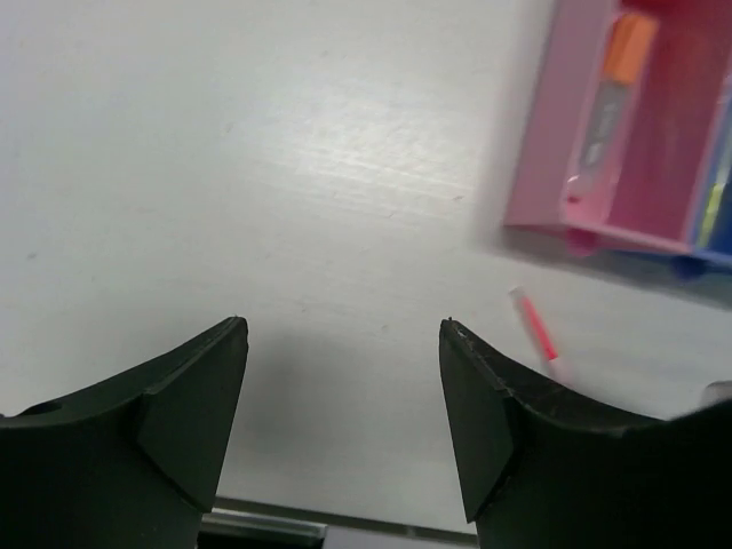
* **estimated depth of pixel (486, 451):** 9.3 centimetres.
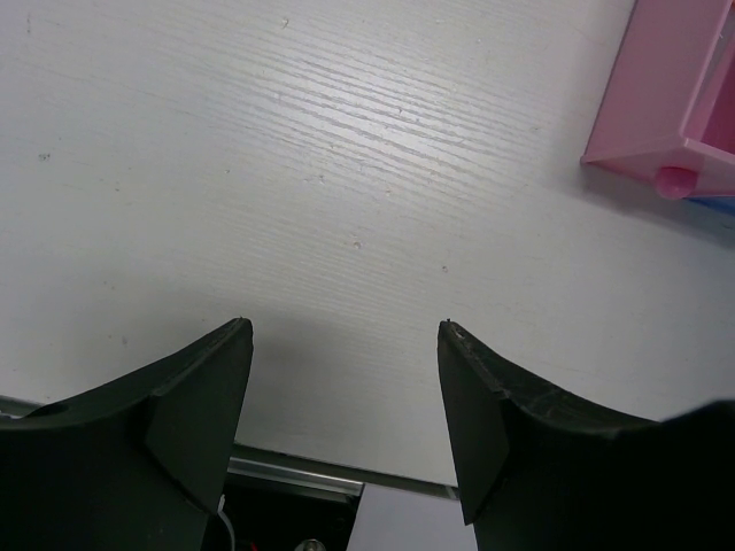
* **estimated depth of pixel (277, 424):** 26.9 centimetres.
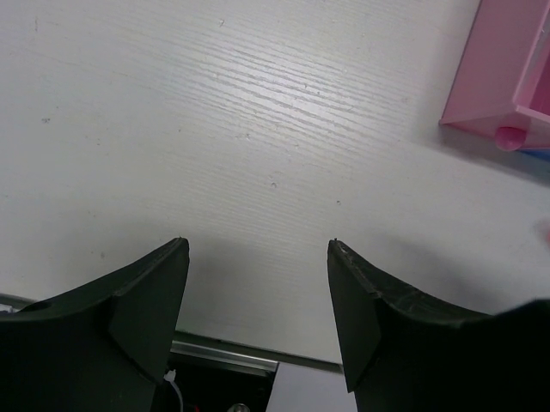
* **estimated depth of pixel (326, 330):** 28.5 centimetres.
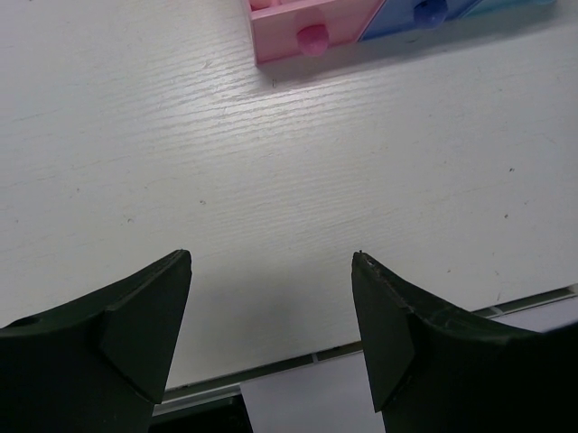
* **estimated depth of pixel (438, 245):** 27.0 centimetres.
